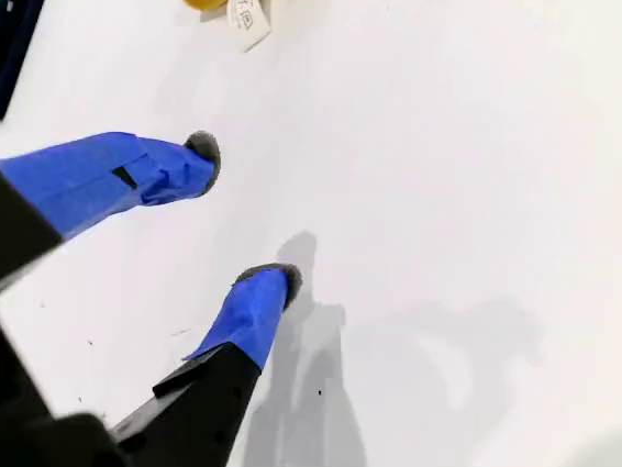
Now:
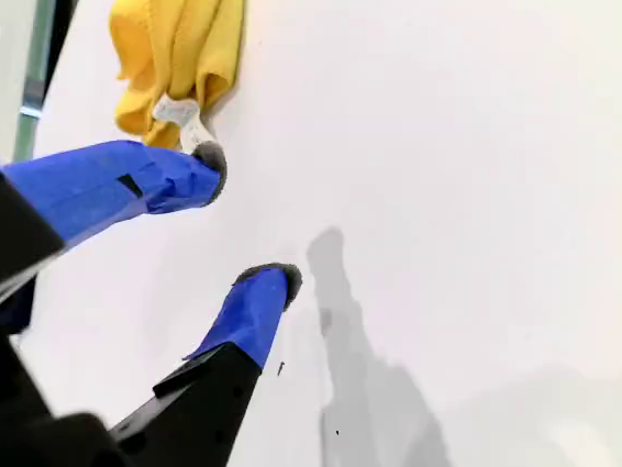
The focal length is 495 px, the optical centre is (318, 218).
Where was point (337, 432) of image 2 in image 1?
[322, 389]
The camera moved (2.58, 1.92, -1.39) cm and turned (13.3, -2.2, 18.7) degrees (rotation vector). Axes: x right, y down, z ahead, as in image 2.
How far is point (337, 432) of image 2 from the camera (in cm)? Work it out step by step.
Match in image 1: (322, 389)
Lens distortion: small
Without the rotation = (322, 389) rotated by (-13.3, 2.2, -18.7) degrees = (424, 515)
Parallax in x = 424 - 337 = 87 px
Pixels from centre = 424 - 318 = 106 px
Depth = (focal length * move right - pixels from centre * move ahead) / parallax = (495 * 2.58 - 106 * (-1.39)) / 87 = (1277.1 - (-147.34)) / 87 = 1424.44 / 87 = 16.4 cm
